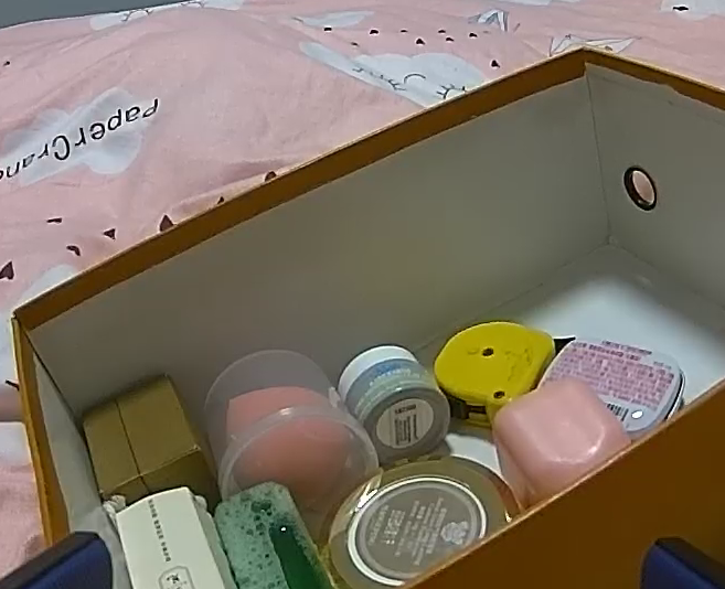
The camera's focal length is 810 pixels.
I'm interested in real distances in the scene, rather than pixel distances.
Input: Kindly provide the distance between the point at (555, 75) and the point at (8, 424). No need to be exact. Say it as you would aloud.
Output: Thirty-two centimetres.
Input: Kindly provide the distance between the point at (295, 306) and the point at (596, 404). No need to be exact. Say it as you would aloud.
Output: Fifteen centimetres.
Input: Kindly provide the distance between the point at (536, 30) and the point at (307, 413). No need to be exact. Say it as you would aloud.
Output: Eighty-eight centimetres.
Input: Range to the point at (555, 75)? No need to be exact. Say it as you would aloud.
Output: Thirty-nine centimetres.
Input: Report the depth value at the point at (307, 413). No need to be exact. Say it as you would aloud.
Output: Thirty-two centimetres.
Input: Say which is nearer to the lens: the point at (536, 30) or the point at (684, 274).
Output: The point at (684, 274).
